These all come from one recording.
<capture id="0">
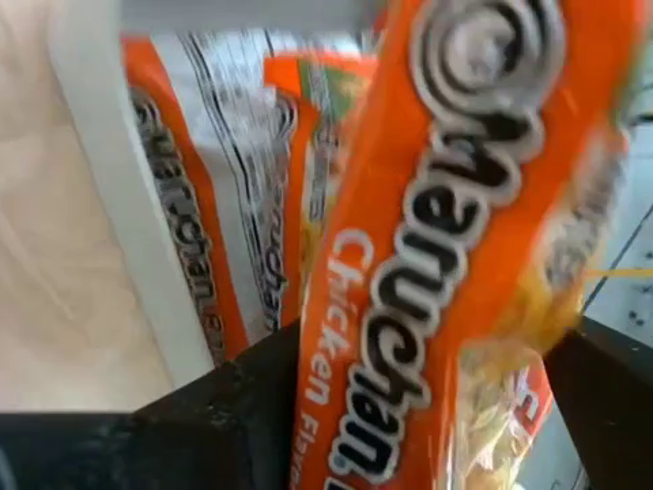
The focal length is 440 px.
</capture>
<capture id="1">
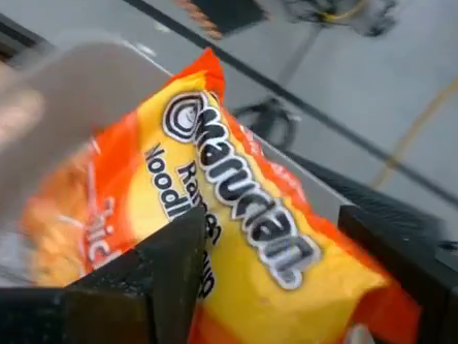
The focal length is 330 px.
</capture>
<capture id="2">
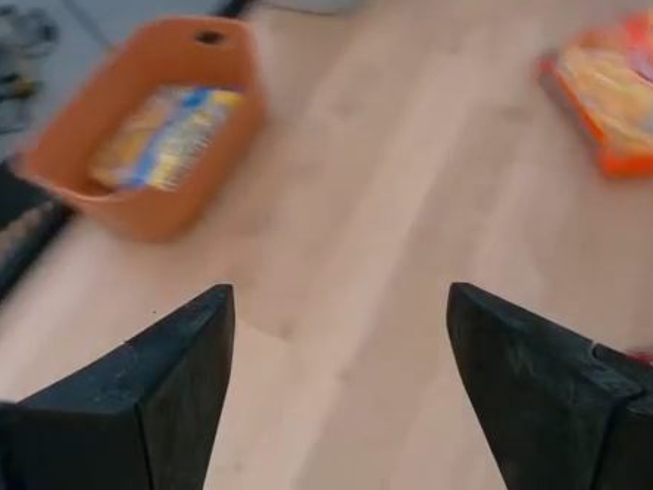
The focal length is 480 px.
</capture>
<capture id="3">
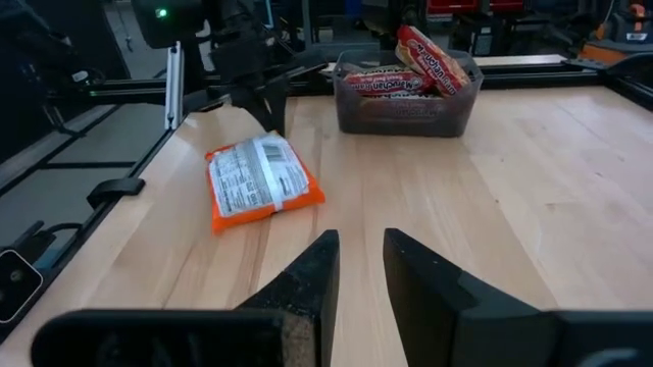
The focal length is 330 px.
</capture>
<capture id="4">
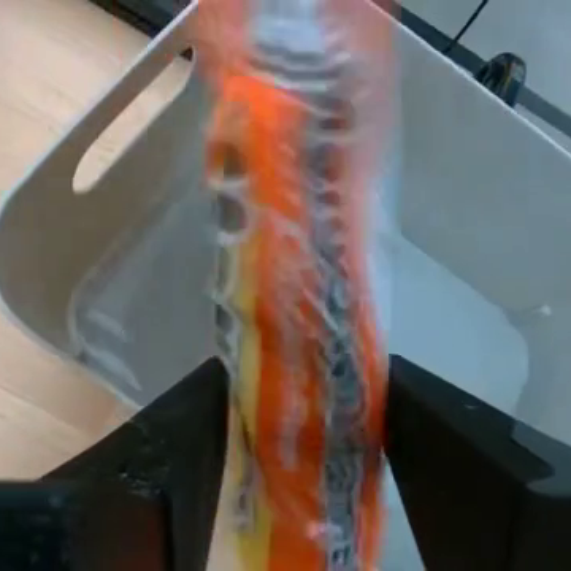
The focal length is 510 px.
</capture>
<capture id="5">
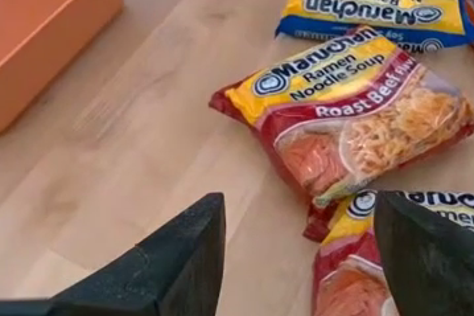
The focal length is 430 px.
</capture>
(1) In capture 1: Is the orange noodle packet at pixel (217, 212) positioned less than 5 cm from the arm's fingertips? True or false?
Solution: true
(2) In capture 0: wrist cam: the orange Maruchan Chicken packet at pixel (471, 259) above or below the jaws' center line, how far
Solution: I'd say 3.2 cm up.
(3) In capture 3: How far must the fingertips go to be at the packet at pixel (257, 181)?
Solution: Estimated at 25.0 cm.
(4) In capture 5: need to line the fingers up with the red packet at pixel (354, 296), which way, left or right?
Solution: Right.
